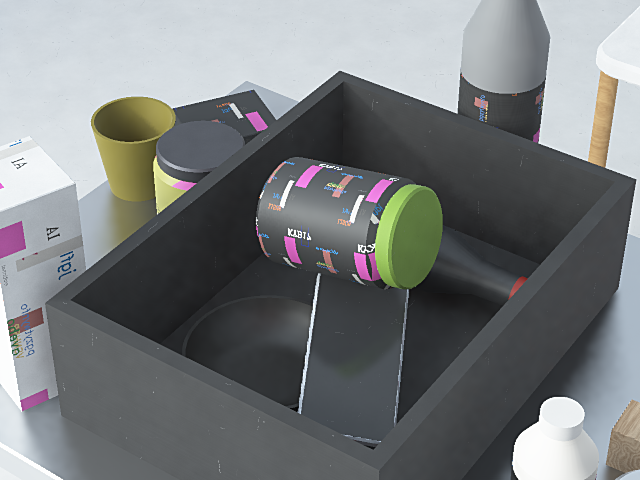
The point at <315, 20> lies at a distance from the cup located at <131, 157> of about 1820 millimetres.
Between the cup located at <131, 157> and the jar located at <349, 223>, the greater distance from the camera belongs to the cup.
Measured from the camera, the point at <315, 20> sits behind the point at <405, 183> by 1982 millimetres.
The actual distance between the point at <63, 205> and the jar located at <349, 223> is close to 218 millimetres.
The distance from the camera to the phone located at <354, 358> is 1202 millimetres.
